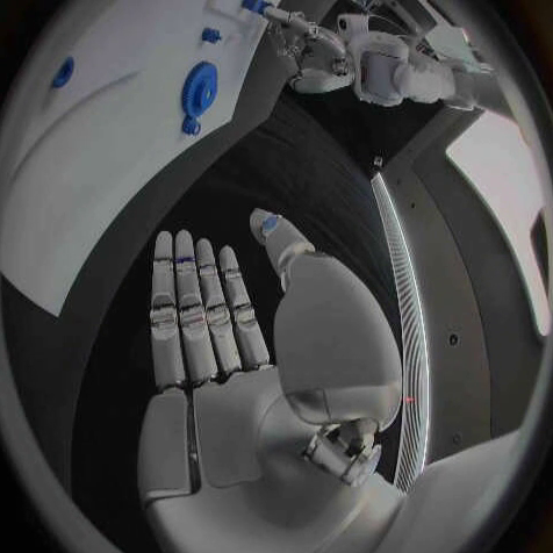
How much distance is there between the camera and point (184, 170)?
220mm

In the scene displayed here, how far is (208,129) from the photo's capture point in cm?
21.3

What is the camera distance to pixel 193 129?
0.152 meters

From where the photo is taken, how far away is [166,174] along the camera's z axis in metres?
0.178

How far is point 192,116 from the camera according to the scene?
0.137 metres
